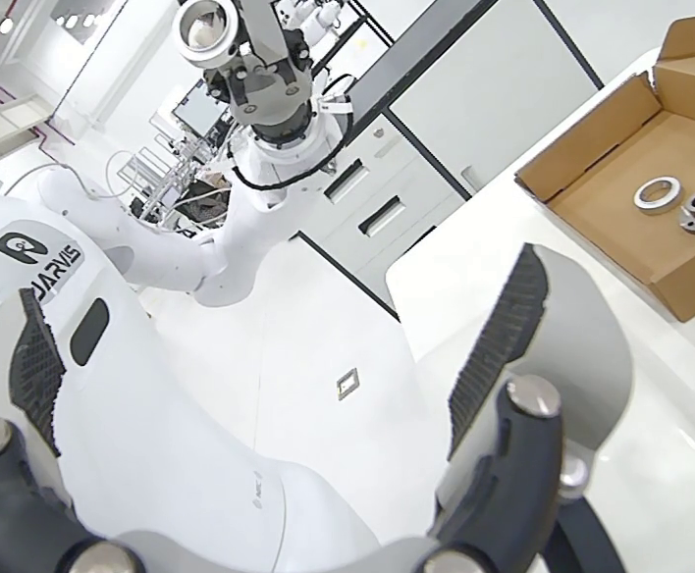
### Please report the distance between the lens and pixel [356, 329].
approximately 236.2 cm

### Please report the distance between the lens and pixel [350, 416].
approximately 195.5 cm

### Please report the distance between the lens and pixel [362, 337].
approximately 227.9 cm

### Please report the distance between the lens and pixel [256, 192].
approximately 52.7 cm

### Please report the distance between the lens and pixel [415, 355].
approximately 74.3 cm

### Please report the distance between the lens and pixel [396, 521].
approximately 147.9 cm

